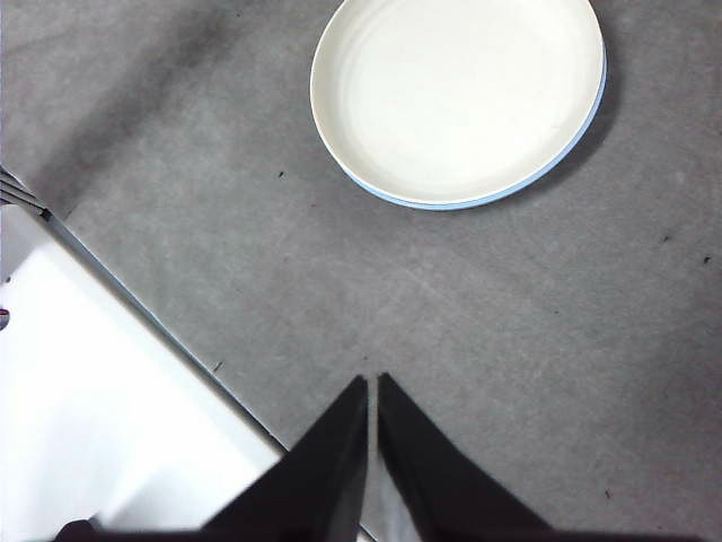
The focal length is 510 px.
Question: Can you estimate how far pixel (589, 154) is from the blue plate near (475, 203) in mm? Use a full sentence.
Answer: Between the blue plate near (475, 203) and pixel (589, 154), the distance is 83 mm.

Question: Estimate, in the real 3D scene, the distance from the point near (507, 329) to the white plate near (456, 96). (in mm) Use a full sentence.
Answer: From the point near (507, 329) to the white plate near (456, 96) it is 176 mm.

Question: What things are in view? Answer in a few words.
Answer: plate, grey surface, white panel, black gripper fingers

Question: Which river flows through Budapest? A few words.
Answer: the Danube

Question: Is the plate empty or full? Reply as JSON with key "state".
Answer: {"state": "empty"}

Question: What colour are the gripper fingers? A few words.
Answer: black

